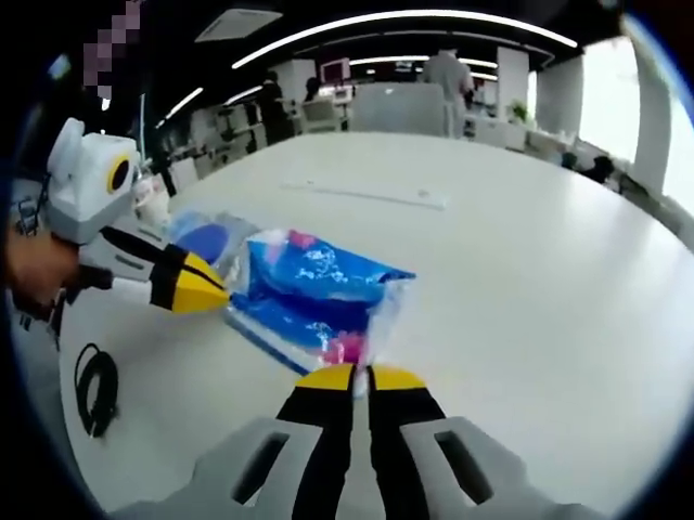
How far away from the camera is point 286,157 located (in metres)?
0.59

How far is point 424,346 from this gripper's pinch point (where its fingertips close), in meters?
0.04

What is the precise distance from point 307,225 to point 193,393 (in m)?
0.22

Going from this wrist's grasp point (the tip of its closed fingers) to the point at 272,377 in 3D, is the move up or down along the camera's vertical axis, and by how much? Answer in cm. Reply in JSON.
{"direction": "down", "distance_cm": 2.0}

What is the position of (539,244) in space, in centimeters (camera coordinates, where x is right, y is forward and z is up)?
(21.8, 21.1, 2.4)

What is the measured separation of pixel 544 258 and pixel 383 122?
1.06 m

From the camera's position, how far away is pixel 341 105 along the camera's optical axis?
2.71m

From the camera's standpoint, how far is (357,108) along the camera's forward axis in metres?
0.99

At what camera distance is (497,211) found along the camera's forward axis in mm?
270

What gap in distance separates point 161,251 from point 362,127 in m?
1.15

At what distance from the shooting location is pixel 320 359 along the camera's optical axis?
135 millimetres

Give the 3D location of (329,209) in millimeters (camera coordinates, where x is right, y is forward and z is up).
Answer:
(-37, 300, 73)

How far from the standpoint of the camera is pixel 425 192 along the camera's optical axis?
0.32 metres

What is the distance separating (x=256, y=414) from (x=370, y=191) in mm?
313

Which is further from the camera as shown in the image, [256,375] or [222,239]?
[222,239]

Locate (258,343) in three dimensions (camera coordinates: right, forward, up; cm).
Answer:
(-7.3, 15.2, -5.9)

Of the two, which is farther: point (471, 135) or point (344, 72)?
point (344, 72)

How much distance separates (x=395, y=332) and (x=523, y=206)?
299 millimetres

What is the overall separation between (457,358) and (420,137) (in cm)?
77.4

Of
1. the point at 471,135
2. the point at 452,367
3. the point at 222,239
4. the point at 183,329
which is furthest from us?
the point at 471,135

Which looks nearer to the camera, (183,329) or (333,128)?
(183,329)

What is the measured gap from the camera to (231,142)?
12.990 ft

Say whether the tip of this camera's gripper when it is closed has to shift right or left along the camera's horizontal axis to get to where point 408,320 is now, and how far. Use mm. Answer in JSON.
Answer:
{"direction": "right", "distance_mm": 26}

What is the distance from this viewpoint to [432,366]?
130 mm

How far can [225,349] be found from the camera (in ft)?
0.48

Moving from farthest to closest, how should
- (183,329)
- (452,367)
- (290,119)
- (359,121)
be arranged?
1. (290,119)
2. (359,121)
3. (183,329)
4. (452,367)

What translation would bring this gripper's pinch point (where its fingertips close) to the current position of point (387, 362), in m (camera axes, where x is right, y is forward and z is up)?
(0.008, 0.009, -0.007)
